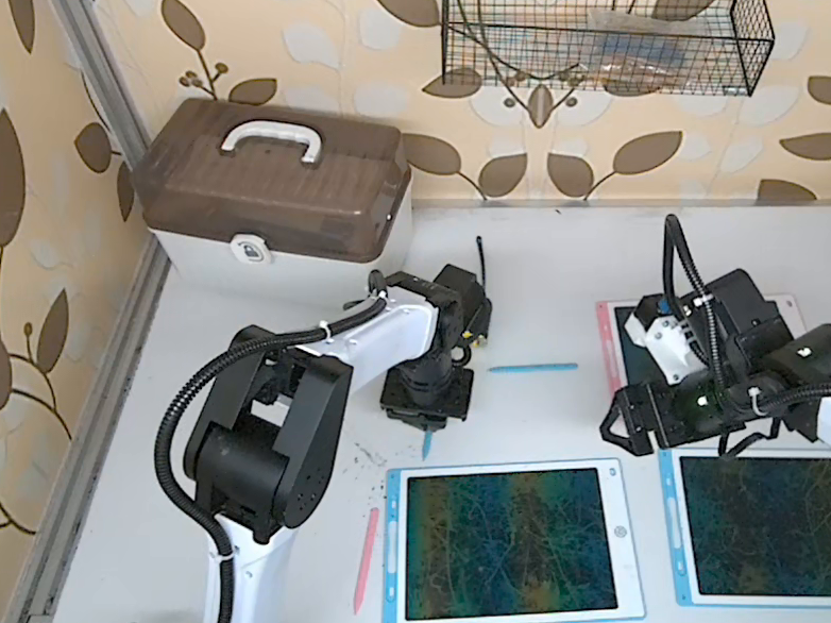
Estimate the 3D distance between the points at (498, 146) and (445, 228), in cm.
15.7
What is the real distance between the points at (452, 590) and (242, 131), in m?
0.629
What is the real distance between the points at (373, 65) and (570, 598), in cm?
71.8
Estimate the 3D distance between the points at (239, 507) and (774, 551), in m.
0.612
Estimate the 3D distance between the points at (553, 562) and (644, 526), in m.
0.117
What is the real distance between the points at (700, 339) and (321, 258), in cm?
51.2
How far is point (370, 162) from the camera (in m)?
0.989
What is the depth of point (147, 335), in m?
1.103
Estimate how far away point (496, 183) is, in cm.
124.1
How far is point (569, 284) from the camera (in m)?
1.151
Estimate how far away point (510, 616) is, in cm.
84.4
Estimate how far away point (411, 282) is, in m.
0.776
